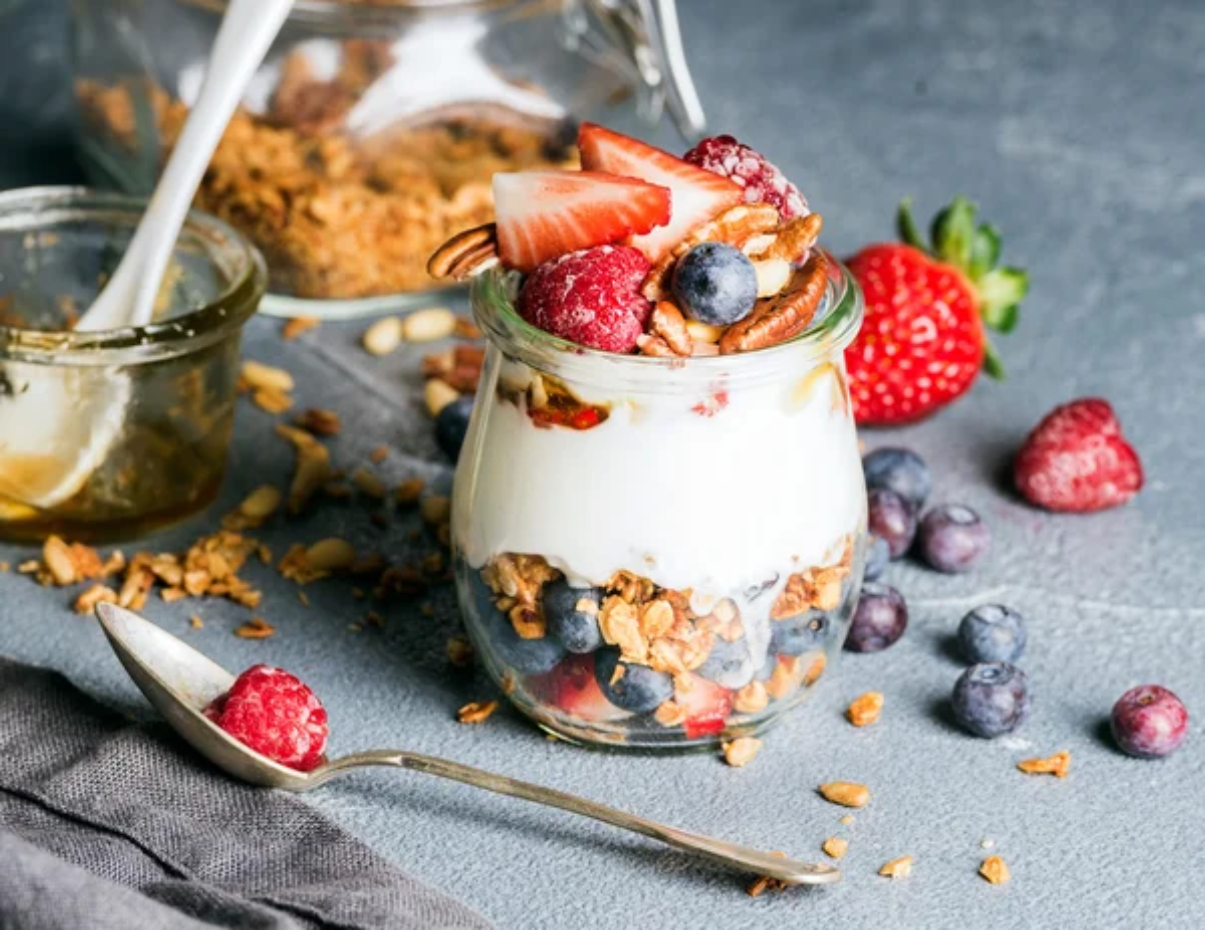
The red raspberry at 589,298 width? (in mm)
22 mm
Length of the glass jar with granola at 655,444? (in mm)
103 mm
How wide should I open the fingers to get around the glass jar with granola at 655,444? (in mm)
68 mm
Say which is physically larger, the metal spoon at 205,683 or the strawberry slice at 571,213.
The metal spoon
